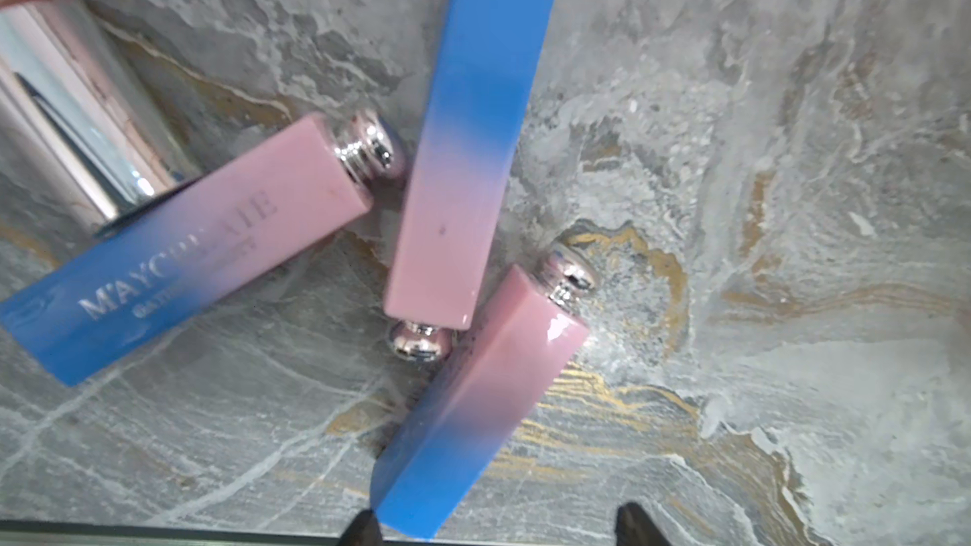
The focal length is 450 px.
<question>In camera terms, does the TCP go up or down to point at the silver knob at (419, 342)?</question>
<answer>up</answer>
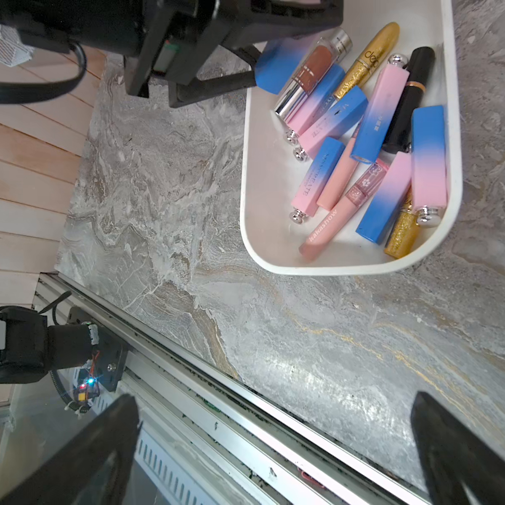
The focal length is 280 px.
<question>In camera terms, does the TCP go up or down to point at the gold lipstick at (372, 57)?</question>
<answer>up</answer>
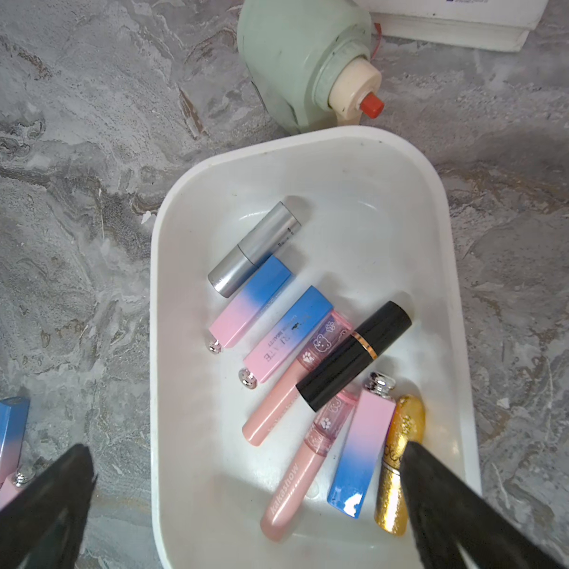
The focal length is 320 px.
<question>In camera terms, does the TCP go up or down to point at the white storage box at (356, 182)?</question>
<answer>up</answer>
